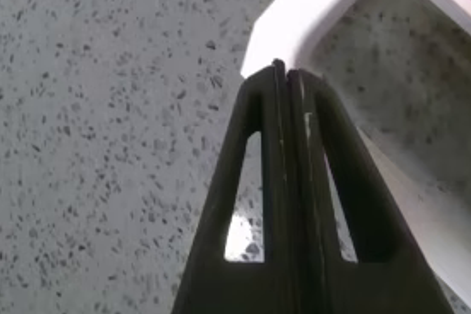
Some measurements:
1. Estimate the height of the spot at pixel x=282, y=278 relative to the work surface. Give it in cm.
It's 12.7cm up.
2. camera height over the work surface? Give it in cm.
The camera is at 19.6cm.
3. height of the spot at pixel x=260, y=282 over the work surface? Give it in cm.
Its height is 12.8cm.
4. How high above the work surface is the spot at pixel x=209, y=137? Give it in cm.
Its height is 0.0cm.
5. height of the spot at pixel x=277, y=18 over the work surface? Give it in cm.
It's 4.2cm up.
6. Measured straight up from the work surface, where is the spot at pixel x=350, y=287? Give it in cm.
Its height is 12.5cm.
